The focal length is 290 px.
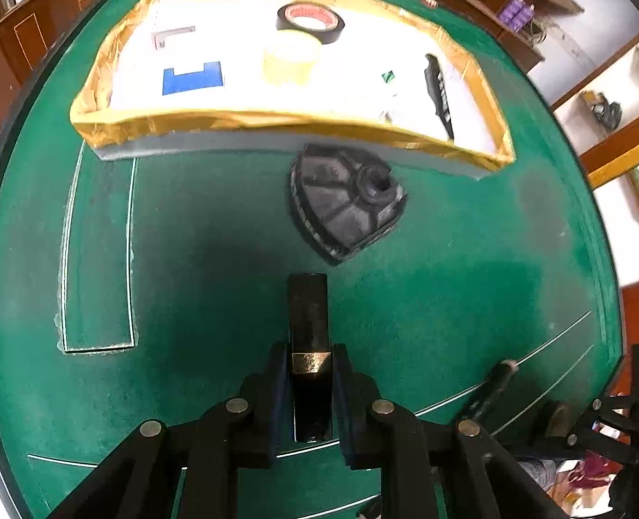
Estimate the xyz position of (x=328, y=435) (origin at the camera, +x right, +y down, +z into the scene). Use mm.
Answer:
(5, 74, 103)

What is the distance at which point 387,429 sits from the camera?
6.8 centimetres

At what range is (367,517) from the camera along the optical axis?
0.371ft

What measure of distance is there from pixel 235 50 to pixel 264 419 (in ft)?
0.784

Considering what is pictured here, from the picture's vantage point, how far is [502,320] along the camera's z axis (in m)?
0.179

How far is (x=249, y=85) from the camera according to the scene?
0.537 feet

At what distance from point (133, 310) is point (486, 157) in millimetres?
236

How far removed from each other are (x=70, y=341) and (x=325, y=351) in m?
0.133

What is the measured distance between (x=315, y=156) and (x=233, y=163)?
1.91 inches

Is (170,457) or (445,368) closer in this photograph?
(170,457)

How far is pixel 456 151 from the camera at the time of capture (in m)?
0.160

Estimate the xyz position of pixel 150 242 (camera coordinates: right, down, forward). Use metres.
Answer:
(-0.088, -0.010, 0.129)

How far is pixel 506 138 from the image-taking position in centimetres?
17.4

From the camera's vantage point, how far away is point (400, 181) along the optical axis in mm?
183

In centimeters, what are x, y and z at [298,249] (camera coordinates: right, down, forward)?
(-1.1, -0.5, 15.0)

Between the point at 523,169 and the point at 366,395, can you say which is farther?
the point at 523,169

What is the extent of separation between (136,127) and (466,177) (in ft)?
0.769

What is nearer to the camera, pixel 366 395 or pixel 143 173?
pixel 366 395

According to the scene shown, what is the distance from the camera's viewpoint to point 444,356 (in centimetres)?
15.6

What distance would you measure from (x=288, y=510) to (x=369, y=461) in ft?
0.311

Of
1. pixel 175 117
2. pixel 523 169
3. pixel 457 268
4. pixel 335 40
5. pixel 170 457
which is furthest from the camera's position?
pixel 523 169

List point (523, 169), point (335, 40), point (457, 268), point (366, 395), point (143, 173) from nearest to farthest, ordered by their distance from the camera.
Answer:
point (366, 395), point (143, 173), point (457, 268), point (335, 40), point (523, 169)

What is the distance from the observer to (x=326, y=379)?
10.5 centimetres
